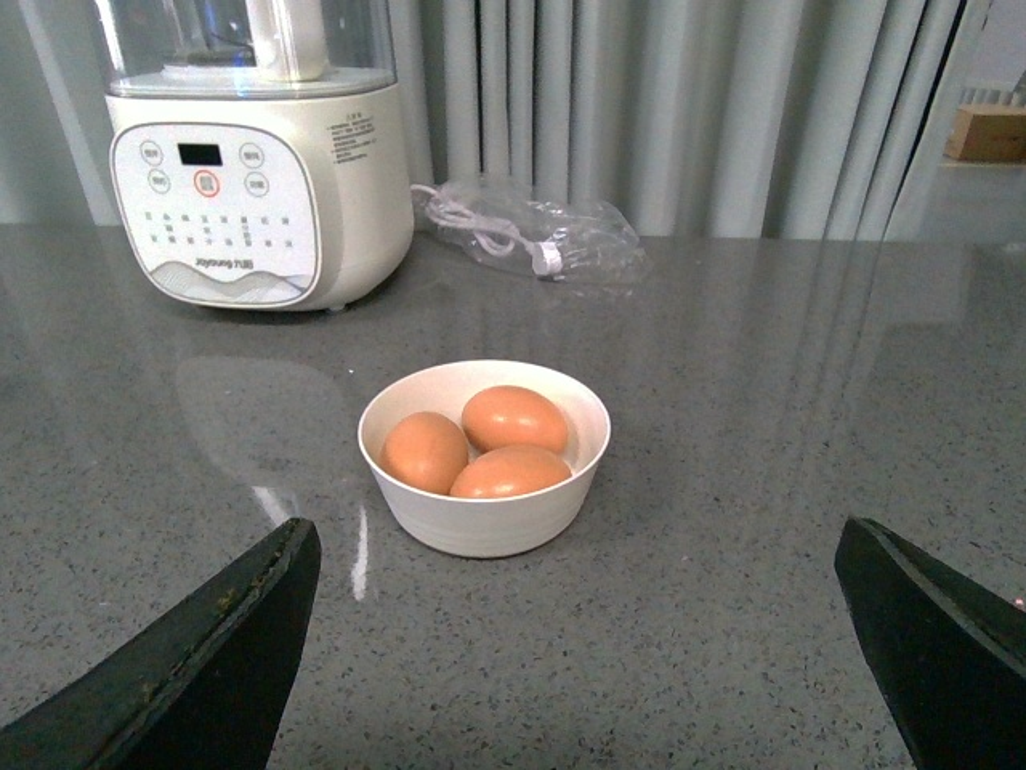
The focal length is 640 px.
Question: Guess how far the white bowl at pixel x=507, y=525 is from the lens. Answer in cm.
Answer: The white bowl at pixel x=507, y=525 sits about 27.2 centimetres away.

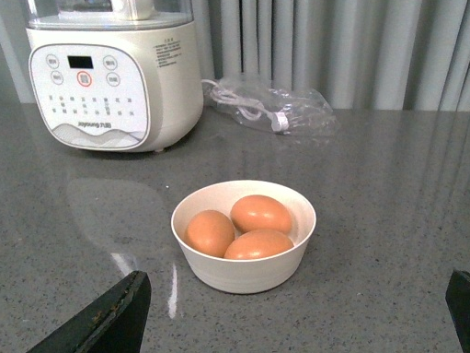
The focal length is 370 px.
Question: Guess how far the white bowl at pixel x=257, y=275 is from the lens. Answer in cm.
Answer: The white bowl at pixel x=257, y=275 sits about 27.3 centimetres away.

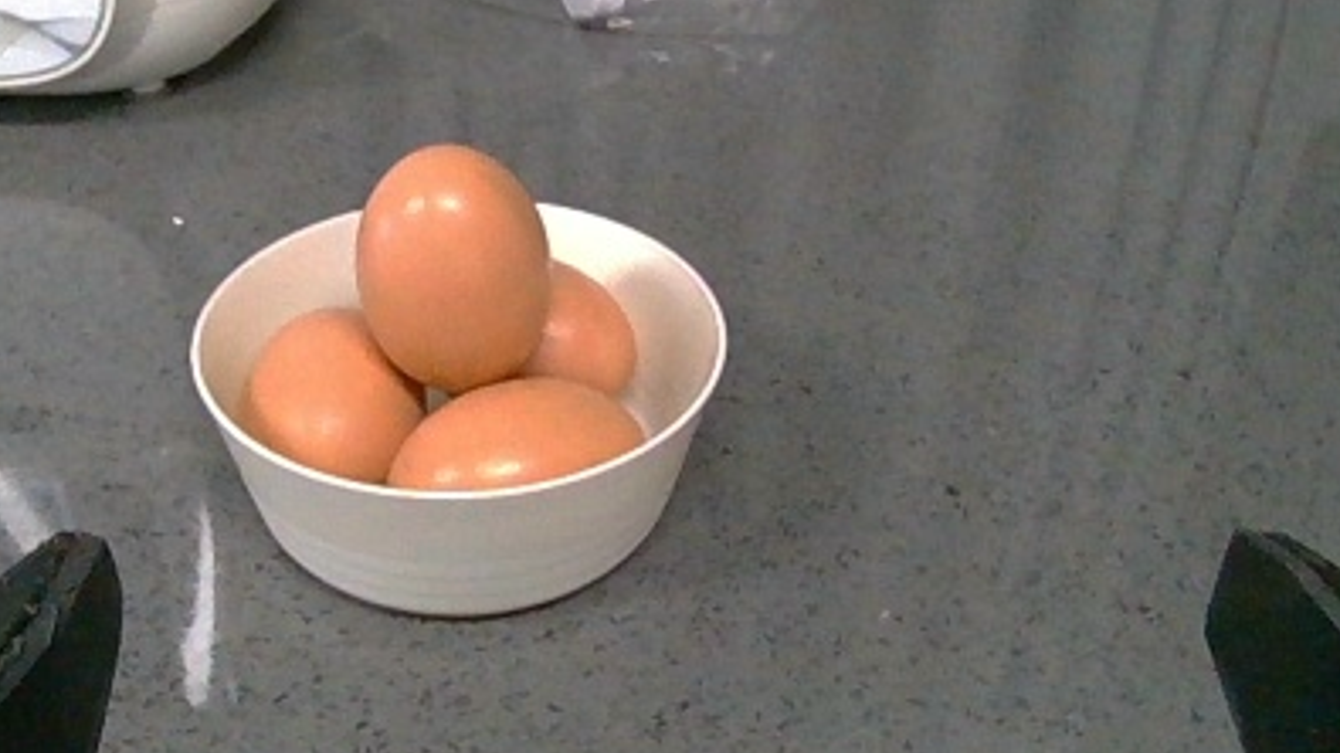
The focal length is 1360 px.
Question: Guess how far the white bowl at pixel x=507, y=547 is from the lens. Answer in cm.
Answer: The white bowl at pixel x=507, y=547 sits about 27.3 centimetres away.

